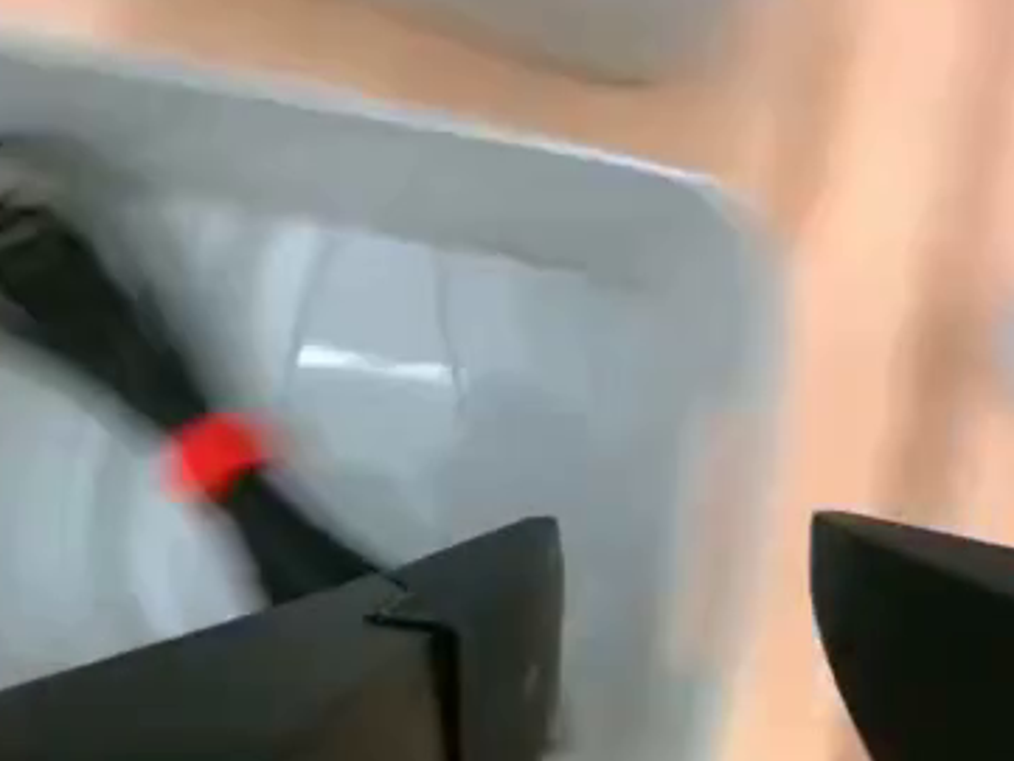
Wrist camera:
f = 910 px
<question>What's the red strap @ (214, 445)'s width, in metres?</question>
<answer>0.020 metres</answer>
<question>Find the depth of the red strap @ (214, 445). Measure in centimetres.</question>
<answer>20.8 centimetres</answer>
